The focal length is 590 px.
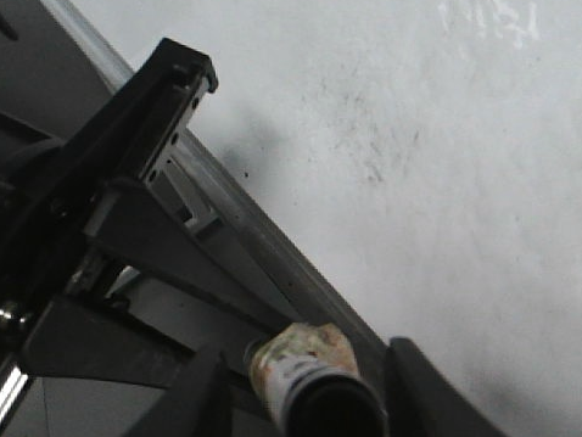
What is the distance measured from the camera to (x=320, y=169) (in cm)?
26.1

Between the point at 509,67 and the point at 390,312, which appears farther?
the point at 390,312

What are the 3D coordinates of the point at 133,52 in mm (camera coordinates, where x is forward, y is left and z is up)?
(376, 98, 103)

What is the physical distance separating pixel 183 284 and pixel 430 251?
96mm

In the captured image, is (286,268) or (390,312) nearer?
(390,312)

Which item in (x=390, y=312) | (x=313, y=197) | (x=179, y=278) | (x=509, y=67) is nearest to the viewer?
(x=179, y=278)

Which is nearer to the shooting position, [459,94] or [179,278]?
[179,278]

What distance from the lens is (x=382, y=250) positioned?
0.780ft

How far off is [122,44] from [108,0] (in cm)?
3.5

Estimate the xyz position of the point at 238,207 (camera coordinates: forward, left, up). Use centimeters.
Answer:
(30.5, 2.7, 0.6)

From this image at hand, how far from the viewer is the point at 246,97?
297 mm

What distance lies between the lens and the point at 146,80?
0.649 ft

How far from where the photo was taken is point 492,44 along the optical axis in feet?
0.641

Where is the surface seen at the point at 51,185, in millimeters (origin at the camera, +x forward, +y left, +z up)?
(172, 68, 9)

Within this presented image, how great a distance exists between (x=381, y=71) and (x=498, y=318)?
10.2cm

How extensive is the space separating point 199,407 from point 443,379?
3.7cm

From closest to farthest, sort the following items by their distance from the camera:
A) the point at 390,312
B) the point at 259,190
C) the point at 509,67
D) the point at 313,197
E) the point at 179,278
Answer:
the point at 179,278, the point at 509,67, the point at 390,312, the point at 313,197, the point at 259,190

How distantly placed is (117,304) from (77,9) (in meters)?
0.319

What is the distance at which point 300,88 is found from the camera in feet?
0.876

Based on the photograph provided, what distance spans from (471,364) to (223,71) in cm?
18.9

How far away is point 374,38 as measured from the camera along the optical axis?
0.762 ft

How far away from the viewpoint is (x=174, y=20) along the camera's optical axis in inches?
13.33

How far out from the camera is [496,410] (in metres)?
0.205
